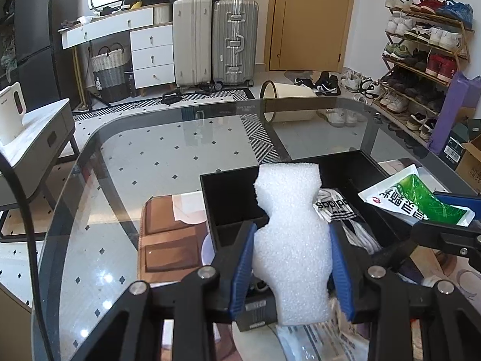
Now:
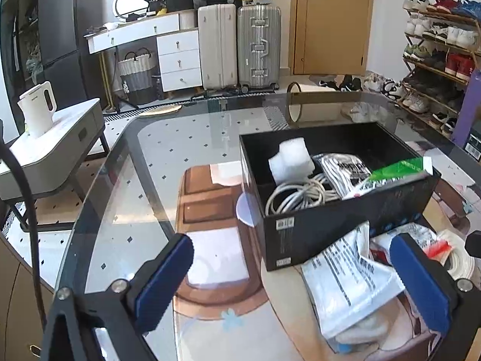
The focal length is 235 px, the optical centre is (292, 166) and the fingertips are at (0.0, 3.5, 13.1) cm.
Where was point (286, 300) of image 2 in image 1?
out of view
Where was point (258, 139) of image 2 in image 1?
[222, 180]
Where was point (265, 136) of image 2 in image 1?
[230, 176]
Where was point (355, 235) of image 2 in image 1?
[335, 304]
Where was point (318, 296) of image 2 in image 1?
out of view
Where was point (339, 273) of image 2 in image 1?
[317, 342]
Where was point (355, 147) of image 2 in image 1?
[335, 179]
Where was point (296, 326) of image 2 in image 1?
out of view
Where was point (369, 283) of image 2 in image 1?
[350, 357]
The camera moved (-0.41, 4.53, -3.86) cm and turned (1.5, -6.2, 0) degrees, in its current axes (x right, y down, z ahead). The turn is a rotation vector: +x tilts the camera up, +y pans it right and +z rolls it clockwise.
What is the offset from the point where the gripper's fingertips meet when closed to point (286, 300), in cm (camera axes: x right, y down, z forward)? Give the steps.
Same point in image 1: out of view, so can't triangulate
Depth by eye: about 17.0 cm
Right of the camera: about -0.6 cm
Down from the camera: about 10.9 cm
Offset = (right, down, depth) - fingertips = (-0.6, 10.9, 17.0) - (0.0, 3.5, 13.1) = (-0.6, 7.4, 3.9) cm
Would closing now pinch that exact spot? no
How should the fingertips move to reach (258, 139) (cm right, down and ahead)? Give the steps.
Same point in image 1: (222, 180)
Lens distortion: small
Without the rotation = (222, 180) rotated by (-1.5, 6.2, 0) degrees = (249, 186)
Disparity in y = 186 - 139 = 47 px
Pixels from centre = 186 - 166 = 20 px
Depth = (focal length * move down - pixels from centre * move ahead) / disparity = (235 * 4.53 - 20 * (-3.86)) / 47 = (1064.55 - (-77.2)) / 47 = 1141.75 / 47 = 24.3 cm
Right of the camera = (x - centre x) * depth / focal length = (258 - 292) * 24.3 / 235 = -3.5 cm
Down from the camera = (y - centre y) * depth / focal length = (139 - 166) * 24.3 / 235 = -2.8 cm
Offset = (right, down, depth) - fingertips = (-3.5, -2.8, 24.3) - (0.0, 3.5, 13.1) = (-3.5, -6.3, 11.2) cm
Would closing now pinch that exact spot? no
